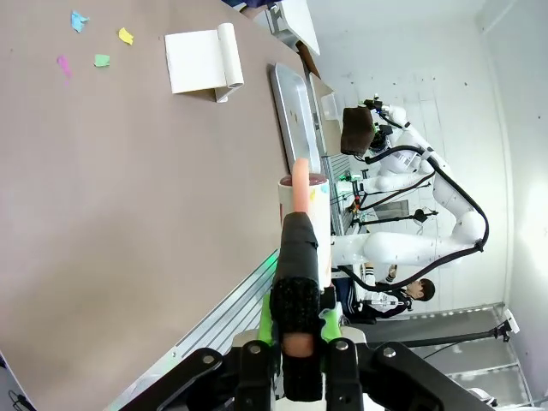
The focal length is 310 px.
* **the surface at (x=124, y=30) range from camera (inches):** 13.3
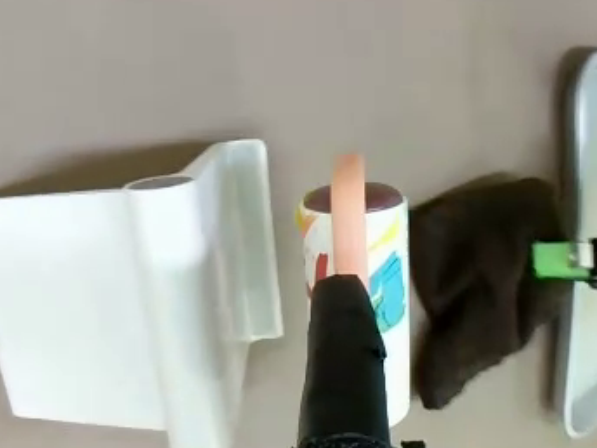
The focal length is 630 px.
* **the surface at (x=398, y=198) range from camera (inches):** 9.2
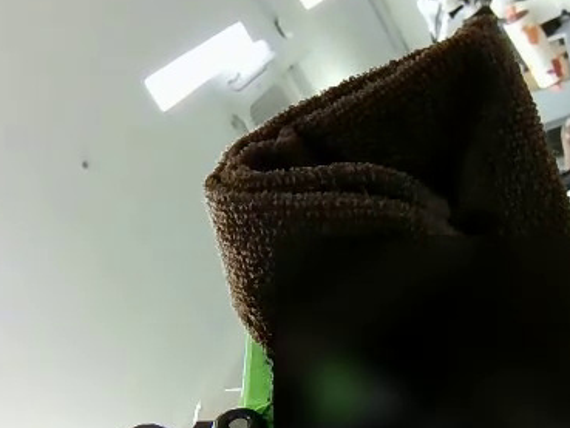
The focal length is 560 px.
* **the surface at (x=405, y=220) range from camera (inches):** 4.4
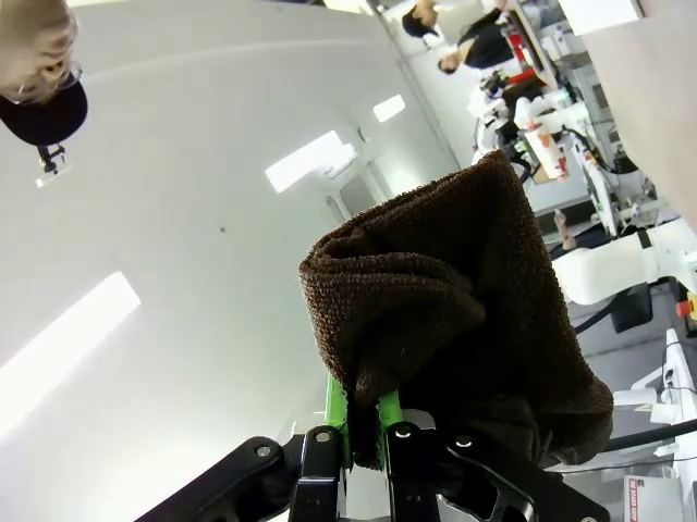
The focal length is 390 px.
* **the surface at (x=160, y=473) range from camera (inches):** 57.4
